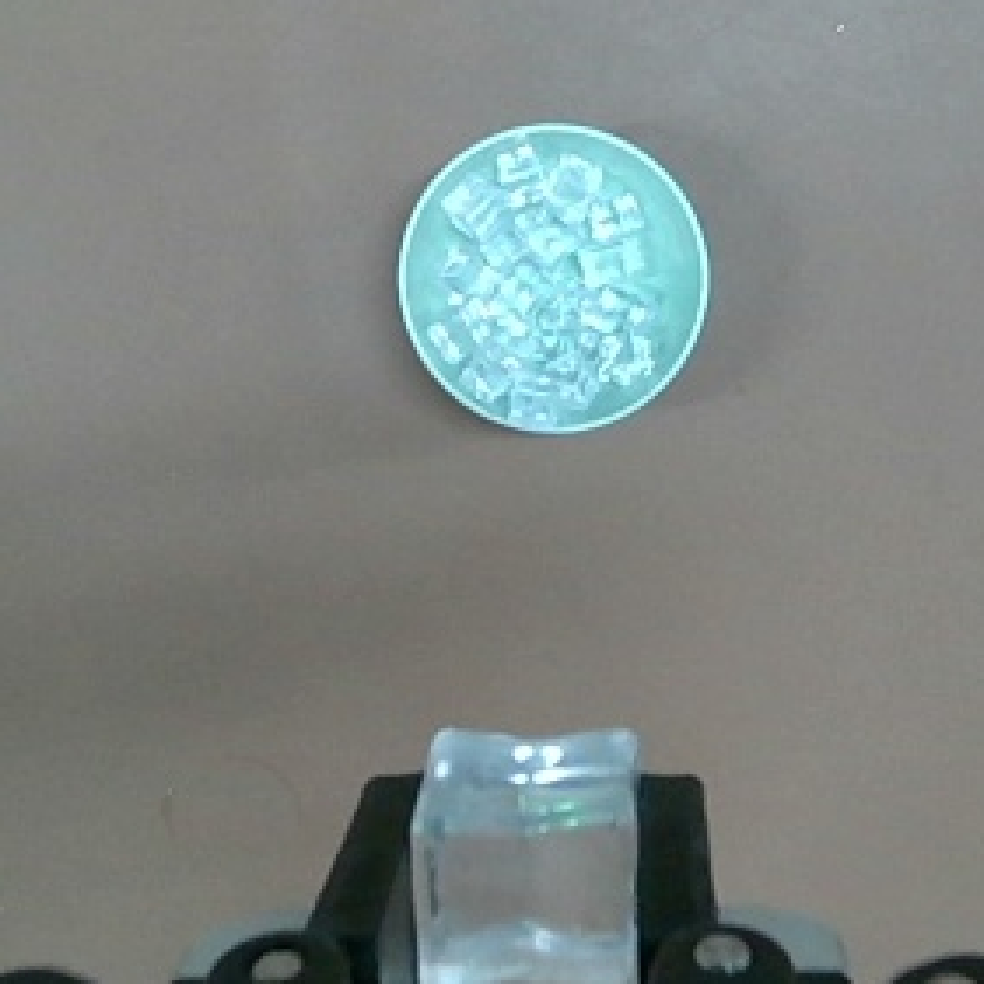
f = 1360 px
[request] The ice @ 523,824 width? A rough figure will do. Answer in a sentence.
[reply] A gripper closing on the ice @ 523,824 needs an opening of about 1 in.
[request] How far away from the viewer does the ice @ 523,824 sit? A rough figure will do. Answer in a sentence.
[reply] In camera coordinates, the ice @ 523,824 has a depth of 6 in.
